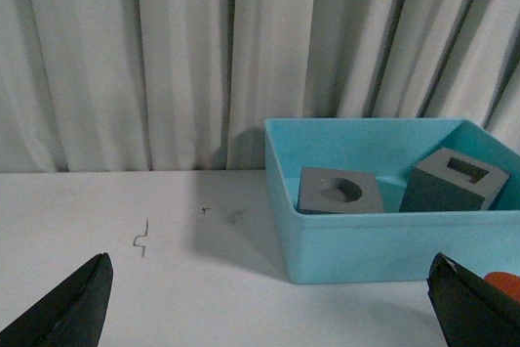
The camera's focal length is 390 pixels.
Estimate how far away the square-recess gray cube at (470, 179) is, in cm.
45.8
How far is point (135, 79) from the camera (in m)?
0.546
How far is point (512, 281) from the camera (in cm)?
33.1
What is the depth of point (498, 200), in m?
0.506
